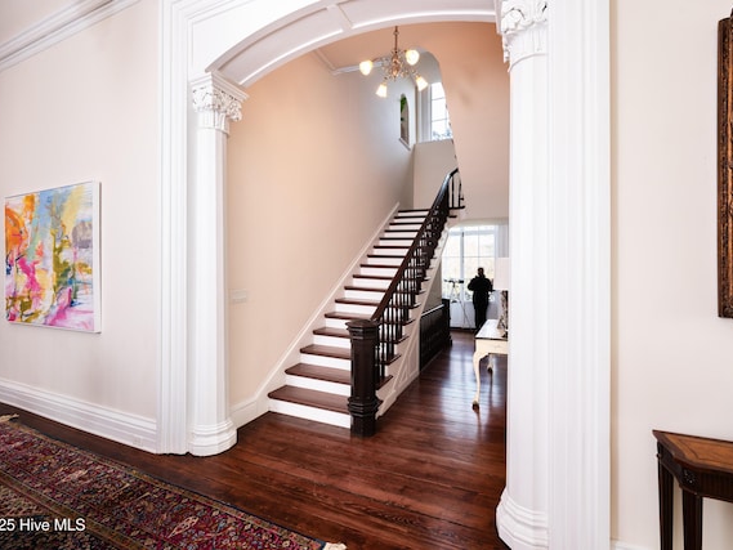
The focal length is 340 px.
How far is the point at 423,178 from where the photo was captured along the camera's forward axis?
894 centimetres

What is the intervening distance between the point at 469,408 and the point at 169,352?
2882 mm

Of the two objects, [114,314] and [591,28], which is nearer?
[591,28]

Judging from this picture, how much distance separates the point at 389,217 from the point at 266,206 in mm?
4116

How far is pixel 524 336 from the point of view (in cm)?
171

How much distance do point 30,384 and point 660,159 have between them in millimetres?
5703

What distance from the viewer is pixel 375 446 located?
286 cm

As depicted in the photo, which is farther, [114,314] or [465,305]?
[465,305]

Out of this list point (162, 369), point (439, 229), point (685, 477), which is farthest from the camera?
point (439, 229)

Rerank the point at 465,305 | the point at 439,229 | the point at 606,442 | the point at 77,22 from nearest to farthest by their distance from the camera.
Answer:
the point at 606,442 → the point at 77,22 → the point at 439,229 → the point at 465,305

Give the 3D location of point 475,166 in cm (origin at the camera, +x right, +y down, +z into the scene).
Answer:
(162, -159, 496)

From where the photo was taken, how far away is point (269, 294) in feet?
12.4

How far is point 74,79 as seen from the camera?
3447mm

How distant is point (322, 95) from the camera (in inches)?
191

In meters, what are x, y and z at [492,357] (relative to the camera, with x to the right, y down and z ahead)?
(1.96, 1.27, 5.18)

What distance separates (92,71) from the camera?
3.30 m

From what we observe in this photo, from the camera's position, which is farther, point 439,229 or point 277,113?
point 439,229

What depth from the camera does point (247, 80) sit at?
117 inches

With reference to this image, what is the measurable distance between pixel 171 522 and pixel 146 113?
3.00 meters

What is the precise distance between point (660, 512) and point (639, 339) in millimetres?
726

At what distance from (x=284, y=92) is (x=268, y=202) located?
137 centimetres

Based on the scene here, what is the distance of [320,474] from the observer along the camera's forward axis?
2.46 metres

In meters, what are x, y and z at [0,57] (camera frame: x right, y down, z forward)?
(-4.08, -2.44, 4.00)
